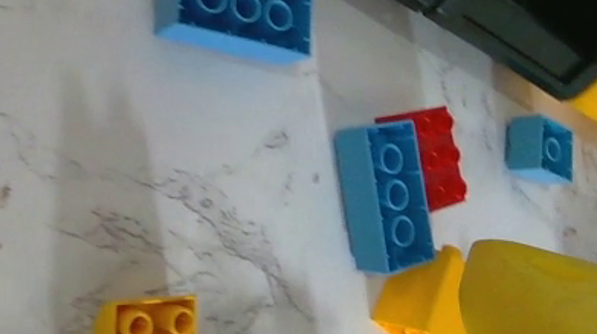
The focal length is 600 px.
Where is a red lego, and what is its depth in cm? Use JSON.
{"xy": [434, 124], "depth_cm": 28.4}
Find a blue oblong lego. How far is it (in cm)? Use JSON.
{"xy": [229, 8], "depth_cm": 23.5}
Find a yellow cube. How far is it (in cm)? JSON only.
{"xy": [417, 310], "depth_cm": 25.5}
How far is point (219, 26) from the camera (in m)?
0.236
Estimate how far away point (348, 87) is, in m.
0.288
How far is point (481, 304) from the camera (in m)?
0.088
